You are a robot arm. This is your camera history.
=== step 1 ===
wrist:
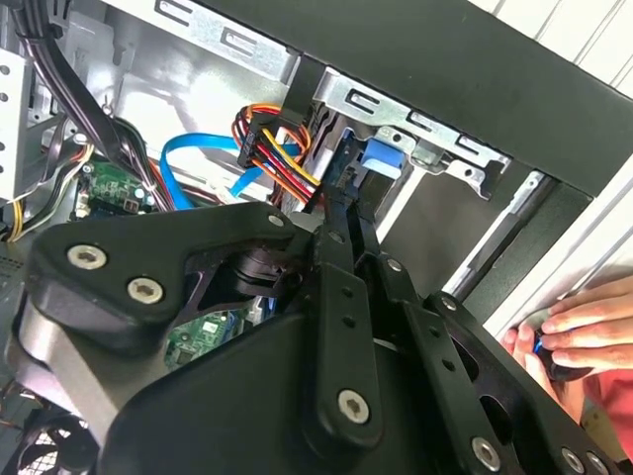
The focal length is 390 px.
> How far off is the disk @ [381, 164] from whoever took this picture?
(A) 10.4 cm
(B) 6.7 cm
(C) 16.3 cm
C
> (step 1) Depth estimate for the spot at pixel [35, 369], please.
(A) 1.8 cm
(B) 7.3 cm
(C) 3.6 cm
B
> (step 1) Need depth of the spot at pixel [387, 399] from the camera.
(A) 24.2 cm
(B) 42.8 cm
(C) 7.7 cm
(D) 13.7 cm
C
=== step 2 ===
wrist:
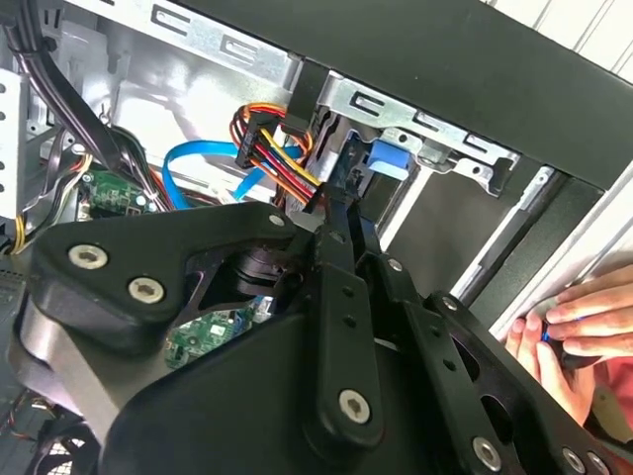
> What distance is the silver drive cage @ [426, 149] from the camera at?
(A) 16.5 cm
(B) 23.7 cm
A
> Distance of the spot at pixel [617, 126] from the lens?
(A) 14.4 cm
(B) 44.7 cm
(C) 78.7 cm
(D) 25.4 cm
A
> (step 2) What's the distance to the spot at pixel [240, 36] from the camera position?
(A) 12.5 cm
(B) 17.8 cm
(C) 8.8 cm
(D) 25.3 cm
A
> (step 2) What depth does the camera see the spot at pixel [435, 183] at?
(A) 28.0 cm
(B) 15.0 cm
A
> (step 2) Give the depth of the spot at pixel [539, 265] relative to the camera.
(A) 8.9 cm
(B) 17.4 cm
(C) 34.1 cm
B
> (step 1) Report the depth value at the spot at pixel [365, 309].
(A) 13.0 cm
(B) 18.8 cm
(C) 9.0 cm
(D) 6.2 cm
C
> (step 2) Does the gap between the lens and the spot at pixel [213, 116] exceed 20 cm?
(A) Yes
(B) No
A
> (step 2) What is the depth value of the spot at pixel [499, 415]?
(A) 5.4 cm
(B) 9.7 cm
B
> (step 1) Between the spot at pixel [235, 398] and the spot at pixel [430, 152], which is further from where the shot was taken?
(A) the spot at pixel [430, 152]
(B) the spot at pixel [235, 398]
A
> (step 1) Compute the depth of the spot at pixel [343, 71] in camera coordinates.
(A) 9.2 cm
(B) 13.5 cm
B
